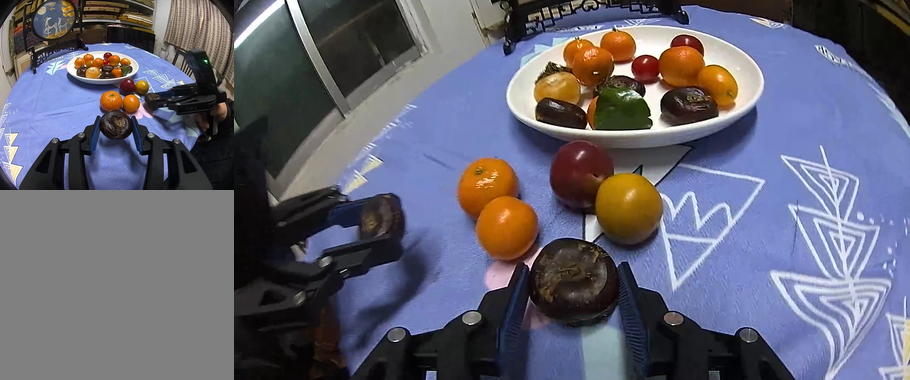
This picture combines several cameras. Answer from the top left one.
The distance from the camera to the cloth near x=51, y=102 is 184 millimetres.
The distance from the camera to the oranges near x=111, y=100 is 170 millimetres.
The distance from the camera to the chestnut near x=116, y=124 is 102 millimetres.
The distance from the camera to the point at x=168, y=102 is 145 millimetres.
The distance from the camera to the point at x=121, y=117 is 109 millimetres.
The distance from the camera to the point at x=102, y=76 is 221 millimetres.
